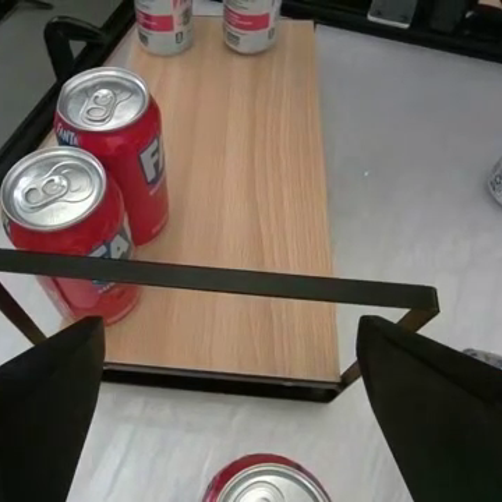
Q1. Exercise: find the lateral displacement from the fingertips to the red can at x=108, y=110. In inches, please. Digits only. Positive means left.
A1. 2.1

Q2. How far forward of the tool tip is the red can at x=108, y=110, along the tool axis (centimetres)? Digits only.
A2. 16.9

